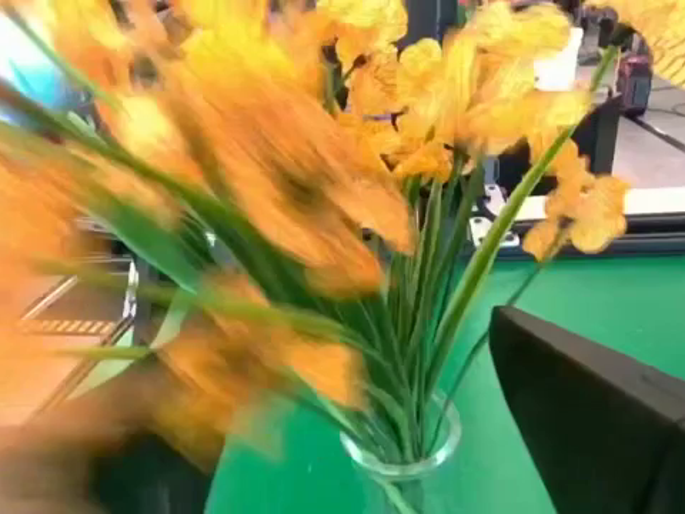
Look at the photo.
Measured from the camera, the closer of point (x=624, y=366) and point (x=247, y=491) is point (x=624, y=366).
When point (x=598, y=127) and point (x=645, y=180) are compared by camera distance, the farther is point (x=645, y=180).
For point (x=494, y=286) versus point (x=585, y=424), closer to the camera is point (x=585, y=424).
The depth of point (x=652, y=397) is 6.7 cm.
